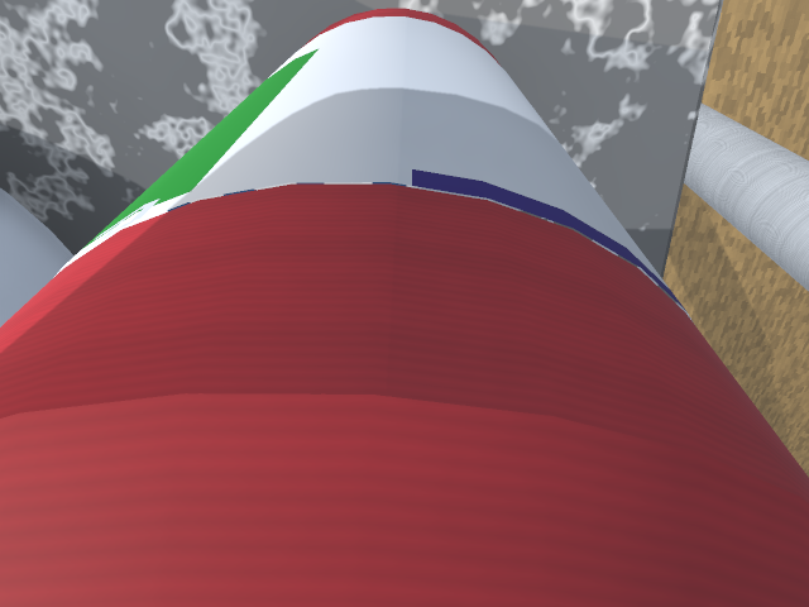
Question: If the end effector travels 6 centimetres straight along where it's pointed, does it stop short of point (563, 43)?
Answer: no

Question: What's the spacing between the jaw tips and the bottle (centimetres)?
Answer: 11.8

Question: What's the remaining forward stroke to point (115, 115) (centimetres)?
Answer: 3.5

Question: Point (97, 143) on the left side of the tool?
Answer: yes

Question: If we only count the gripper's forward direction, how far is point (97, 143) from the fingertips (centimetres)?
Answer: 3.5

